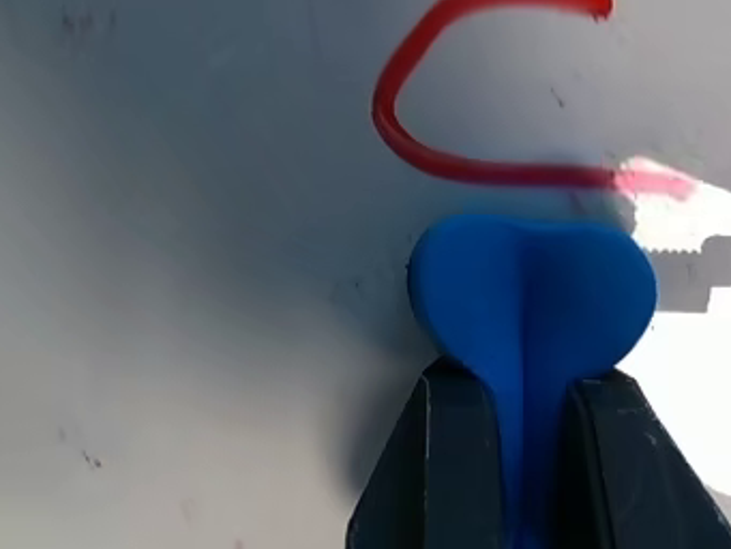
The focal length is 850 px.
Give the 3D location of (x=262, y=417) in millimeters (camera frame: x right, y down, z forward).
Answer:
(-17, 24, 145)

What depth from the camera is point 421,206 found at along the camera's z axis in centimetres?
13.0

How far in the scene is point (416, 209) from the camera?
13.0 centimetres

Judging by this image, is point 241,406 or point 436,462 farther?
point 241,406

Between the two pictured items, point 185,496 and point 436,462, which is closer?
point 436,462

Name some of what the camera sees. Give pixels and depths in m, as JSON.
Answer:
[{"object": "eraser", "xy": [530, 292], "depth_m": 0.112}]

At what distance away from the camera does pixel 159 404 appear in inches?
5.67

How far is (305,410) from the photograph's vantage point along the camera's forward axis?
14.5cm

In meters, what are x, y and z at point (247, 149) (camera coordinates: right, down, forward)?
(-0.017, -0.018, 0.127)

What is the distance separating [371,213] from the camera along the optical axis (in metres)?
0.13

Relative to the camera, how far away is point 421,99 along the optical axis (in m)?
0.12

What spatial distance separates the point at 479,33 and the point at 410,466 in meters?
0.06

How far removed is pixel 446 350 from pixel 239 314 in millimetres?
41

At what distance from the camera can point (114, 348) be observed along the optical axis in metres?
0.14

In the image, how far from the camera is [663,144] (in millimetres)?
124
